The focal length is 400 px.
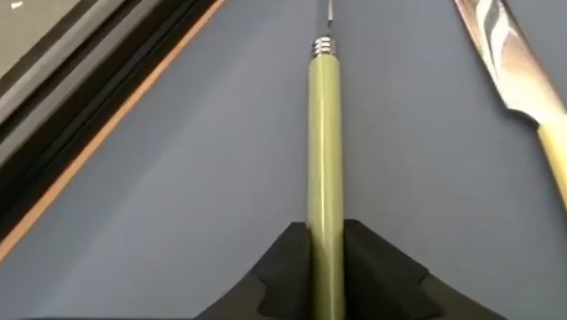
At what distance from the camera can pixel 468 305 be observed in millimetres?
62

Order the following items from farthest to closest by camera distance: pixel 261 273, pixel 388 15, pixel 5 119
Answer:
pixel 388 15 > pixel 5 119 > pixel 261 273

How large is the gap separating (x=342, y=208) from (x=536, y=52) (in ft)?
0.305

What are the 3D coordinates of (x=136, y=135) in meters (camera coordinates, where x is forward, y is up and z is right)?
(0.142, 0.009, -0.052)

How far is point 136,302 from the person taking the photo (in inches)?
4.55

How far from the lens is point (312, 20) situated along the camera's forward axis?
157 millimetres

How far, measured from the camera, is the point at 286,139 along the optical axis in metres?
0.134

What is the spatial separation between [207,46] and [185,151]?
0.151 ft

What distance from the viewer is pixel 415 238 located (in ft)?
0.373

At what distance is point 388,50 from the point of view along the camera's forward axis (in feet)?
0.478

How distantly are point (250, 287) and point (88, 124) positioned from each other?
0.099m

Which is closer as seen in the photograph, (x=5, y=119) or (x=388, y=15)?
(x=5, y=119)

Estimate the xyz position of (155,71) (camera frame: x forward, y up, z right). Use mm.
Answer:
(149, 33, -48)

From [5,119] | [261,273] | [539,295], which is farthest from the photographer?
[5,119]

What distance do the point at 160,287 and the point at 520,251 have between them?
0.336ft

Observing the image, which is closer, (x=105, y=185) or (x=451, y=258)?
(x=451, y=258)

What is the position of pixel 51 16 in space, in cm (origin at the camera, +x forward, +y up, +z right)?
(159.8, 57.0, -92.6)

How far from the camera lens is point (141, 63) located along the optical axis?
14.6 centimetres

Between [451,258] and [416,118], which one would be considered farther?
[416,118]

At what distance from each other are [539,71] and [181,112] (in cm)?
11.9

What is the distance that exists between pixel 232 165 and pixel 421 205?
6.1 centimetres

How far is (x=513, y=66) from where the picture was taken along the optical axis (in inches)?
5.03

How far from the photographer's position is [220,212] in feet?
0.411
